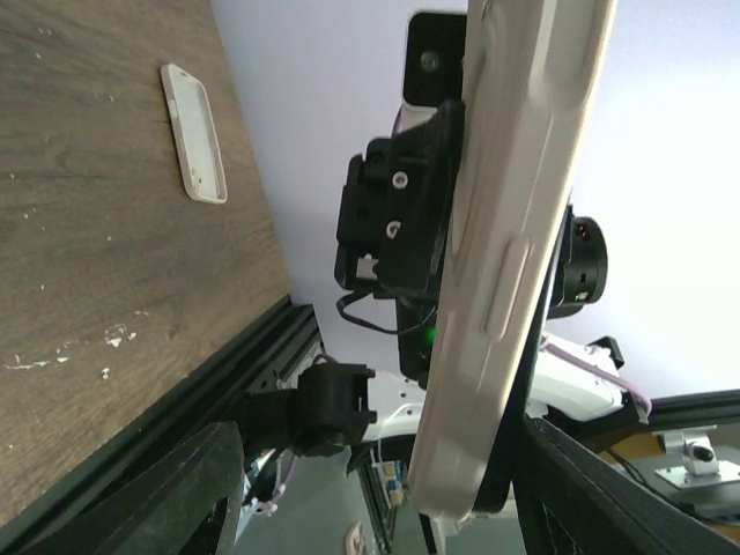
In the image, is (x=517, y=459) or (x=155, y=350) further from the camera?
(x=155, y=350)

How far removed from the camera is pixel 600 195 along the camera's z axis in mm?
686

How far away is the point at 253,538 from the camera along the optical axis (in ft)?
1.60

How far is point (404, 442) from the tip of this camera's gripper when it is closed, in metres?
0.84

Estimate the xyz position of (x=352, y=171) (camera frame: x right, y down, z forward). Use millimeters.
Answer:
(-11, -51, 213)

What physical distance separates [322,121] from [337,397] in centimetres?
46.0

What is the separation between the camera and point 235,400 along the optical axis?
0.50m

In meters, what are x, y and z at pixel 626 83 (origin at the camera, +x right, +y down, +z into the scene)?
(0.360, -0.283, 0.642)

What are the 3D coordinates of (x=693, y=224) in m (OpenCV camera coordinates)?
(0.480, -0.085, 0.675)

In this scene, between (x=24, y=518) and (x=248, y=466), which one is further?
(x=248, y=466)

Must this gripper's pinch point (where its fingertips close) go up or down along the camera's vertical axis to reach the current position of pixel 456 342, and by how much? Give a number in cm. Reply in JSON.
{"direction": "up", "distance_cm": 2.4}

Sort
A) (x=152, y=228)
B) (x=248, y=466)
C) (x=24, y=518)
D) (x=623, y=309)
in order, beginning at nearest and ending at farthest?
(x=24, y=518)
(x=152, y=228)
(x=248, y=466)
(x=623, y=309)

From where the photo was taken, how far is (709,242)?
67.8cm

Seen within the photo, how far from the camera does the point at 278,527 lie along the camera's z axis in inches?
21.31

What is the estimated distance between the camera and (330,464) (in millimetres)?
739

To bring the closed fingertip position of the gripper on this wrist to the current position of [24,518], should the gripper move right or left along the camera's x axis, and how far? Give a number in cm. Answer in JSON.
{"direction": "left", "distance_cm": 21.1}

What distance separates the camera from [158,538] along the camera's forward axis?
0.199 ft

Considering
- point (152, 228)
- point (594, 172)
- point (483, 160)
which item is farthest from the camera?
point (594, 172)

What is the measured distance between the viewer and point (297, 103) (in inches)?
28.33

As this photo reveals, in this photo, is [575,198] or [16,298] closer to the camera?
[16,298]

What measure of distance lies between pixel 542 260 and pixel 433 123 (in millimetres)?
89

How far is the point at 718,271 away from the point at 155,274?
30.70 inches

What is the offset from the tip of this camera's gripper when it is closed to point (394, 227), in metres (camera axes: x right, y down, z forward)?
(0.008, -0.057, 0.093)

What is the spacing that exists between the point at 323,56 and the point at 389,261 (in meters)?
0.63

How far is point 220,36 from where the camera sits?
0.66m

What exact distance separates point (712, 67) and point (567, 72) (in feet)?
2.48

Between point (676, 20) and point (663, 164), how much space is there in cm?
19.1
